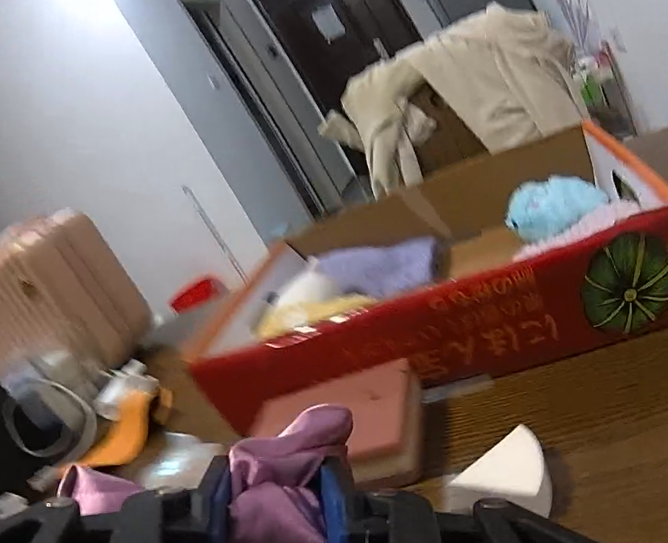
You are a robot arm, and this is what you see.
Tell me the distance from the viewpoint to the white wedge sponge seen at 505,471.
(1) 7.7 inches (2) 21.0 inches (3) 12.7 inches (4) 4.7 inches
1
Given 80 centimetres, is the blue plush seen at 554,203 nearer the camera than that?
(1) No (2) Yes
2
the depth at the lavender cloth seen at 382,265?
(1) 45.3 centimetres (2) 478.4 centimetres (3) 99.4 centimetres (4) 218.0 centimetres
1
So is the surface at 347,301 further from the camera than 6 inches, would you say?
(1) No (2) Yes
2
